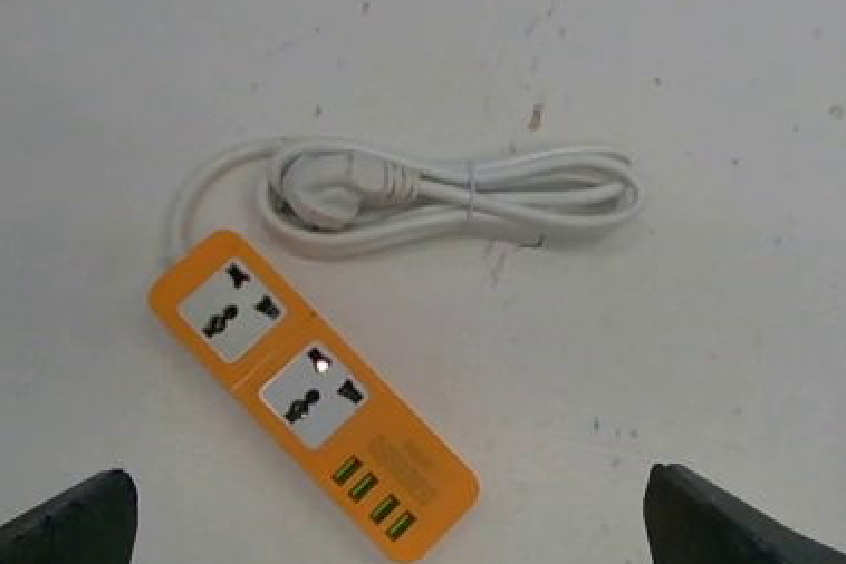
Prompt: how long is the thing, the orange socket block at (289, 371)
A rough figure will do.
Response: 16 centimeters

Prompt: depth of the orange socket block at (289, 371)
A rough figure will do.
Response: 36 centimeters

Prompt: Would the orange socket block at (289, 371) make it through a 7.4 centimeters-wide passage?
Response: yes

